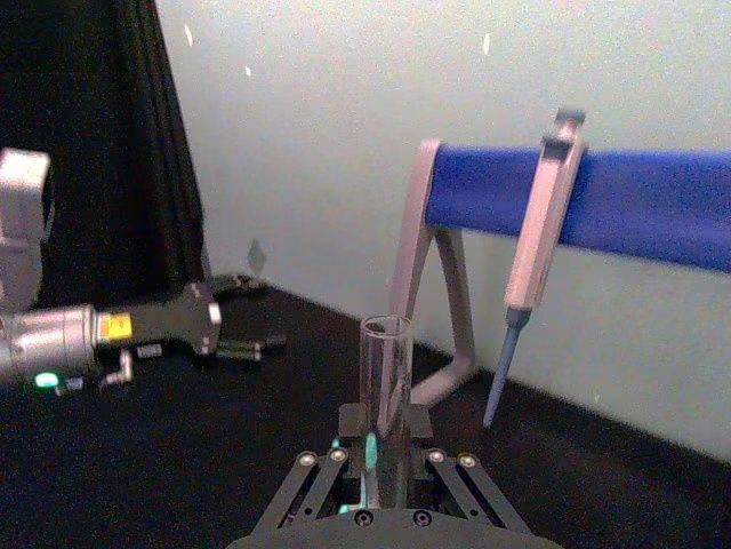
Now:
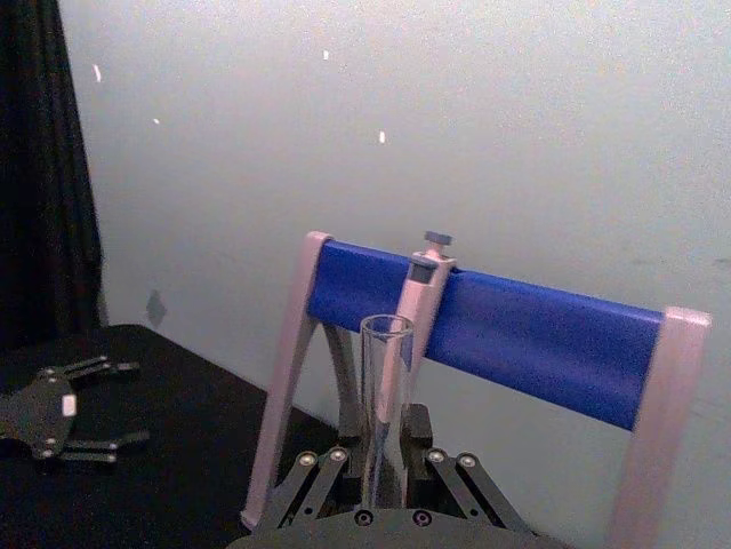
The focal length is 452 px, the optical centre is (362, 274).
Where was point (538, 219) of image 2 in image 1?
[673, 100]
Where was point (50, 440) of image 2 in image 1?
[206, 339]
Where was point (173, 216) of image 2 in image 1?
[268, 163]
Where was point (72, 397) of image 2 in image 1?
[216, 306]
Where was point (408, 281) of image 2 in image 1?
[541, 165]
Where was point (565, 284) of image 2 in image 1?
hidden
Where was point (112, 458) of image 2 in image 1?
[258, 357]
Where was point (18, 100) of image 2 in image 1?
[122, 70]
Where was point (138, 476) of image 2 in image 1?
[267, 391]
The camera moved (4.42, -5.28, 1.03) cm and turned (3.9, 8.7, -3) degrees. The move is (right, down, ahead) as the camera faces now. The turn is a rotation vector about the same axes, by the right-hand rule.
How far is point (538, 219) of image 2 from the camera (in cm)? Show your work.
Match in image 1: (673, 100)
Lens distortion: small
Without the rotation = (673, 100) rotated by (-3.9, -8.7, 3) degrees = (582, 160)
Parallax in y = 160 - 219 = -59 px
Pixels from centre = 160 - 274 = -114 px
Depth = (focal length * move down - pixels from centre * move ahead) / parallax = (452 * (-5.28) - (-114) * 1.03) / (-59) = (-2386.56 - (-117.42)) / (-59) = -2269.14 / (-59) = 38.5 cm
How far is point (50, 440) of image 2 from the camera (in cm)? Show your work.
Match in image 1: (206, 339)
Lens distortion: small
Without the rotation = (206, 339) rotated by (-3.9, -8.7, 3) degrees = (117, 366)
Parallax in y = 366 - 440 = -74 px
Pixels from centre = 366 - 274 = 92 px
Depth = (focal length * move down - pixels from centre * move ahead) / parallax = (452 * (-5.28) - 92 * 1.03) / (-74) = (-2386.56 - 94.76) / (-74) = -2481.32 / (-74) = 33.5 cm
